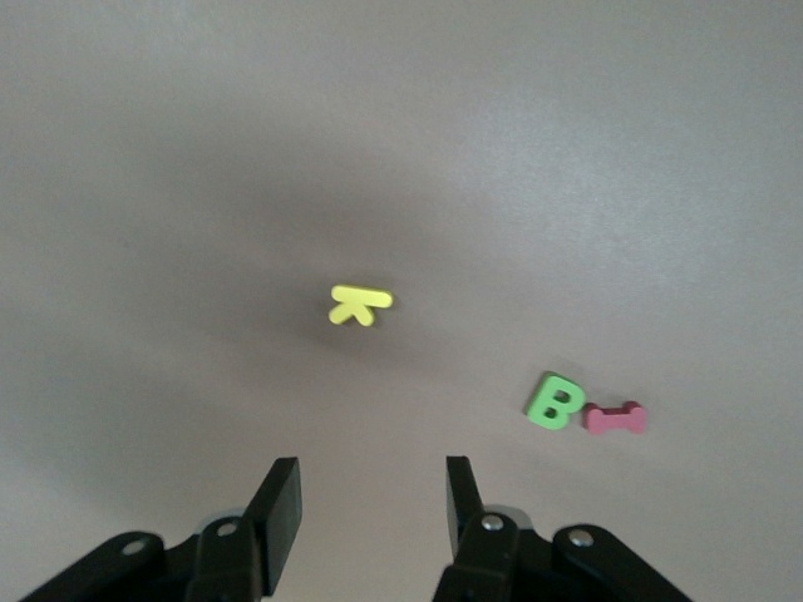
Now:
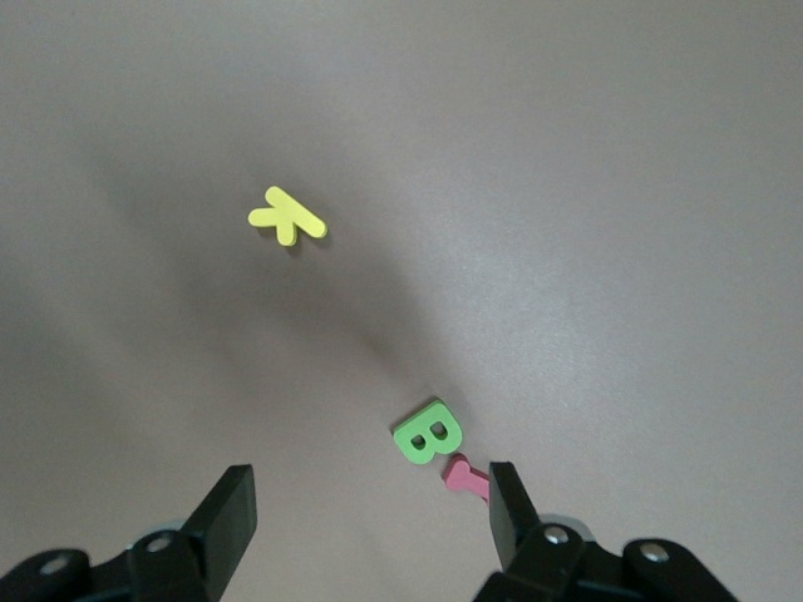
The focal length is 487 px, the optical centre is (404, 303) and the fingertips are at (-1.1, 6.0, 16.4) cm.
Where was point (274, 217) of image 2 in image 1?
[348, 309]
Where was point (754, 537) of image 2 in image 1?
out of view
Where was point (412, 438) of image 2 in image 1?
[543, 412]
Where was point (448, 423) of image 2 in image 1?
[566, 387]
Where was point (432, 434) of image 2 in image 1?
[557, 402]
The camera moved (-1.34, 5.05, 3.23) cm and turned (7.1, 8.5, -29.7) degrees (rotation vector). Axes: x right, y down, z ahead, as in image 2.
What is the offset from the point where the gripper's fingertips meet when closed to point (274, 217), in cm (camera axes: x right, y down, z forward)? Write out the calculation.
In image 1: (348, 309)
Lens distortion: small
Without the rotation = (348, 309) rotated by (-7.1, -8.5, 29.7) degrees = (265, 320)
Shift in y = 320 − 217 = 103 px
Pixels from centre = 320 − 303 = 17 px
Depth = (focal length × move down − pixels from centre × move ahead) / shift = (487 × 5.05 − 17 × 3.23) / 103 = (2459.35 − 54.91) / 103 = 2404.44 / 103 = 23.3 cm
Right of the camera = (x − centre x) × depth / focal length = (274 − 404) × 23.3 / 487 = -6.2 cm
Down from the camera = (y − centre y) × depth / focal length = (217 − 303) × 23.3 / 487 = -4.1 cm
Offset = (right, down, depth) − fingertips = (-6.2, -4.1, 23.3) − (-1.1, 6.0, 16.4) = (-5.1, -10.1, 6.9) cm
Between the fingers? no
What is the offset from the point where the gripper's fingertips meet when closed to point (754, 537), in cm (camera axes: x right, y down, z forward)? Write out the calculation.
In image 1: out of view, so can't triangulate
Estimated depth ≈ 25.2 cm
Right of the camera ≈ 18.4 cm
Down from the camera ≈ 12.3 cm
Offset = (right, down, depth) − fingertips = (18.4, 12.3, 25.2) − (-1.1, 6.0, 16.4) = (19.5, 6.3, 8.8) cm
Between the fingers? no
